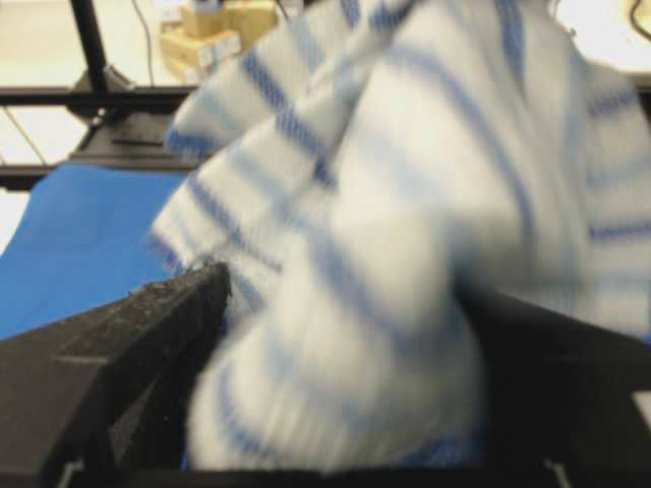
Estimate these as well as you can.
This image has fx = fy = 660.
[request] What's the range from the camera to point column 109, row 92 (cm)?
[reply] 88
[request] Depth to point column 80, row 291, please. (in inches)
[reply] 22
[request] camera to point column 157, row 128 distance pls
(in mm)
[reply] 819
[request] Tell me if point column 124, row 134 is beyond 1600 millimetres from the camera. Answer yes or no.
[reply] no
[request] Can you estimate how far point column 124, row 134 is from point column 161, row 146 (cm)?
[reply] 7
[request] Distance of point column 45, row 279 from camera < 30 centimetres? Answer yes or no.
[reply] no
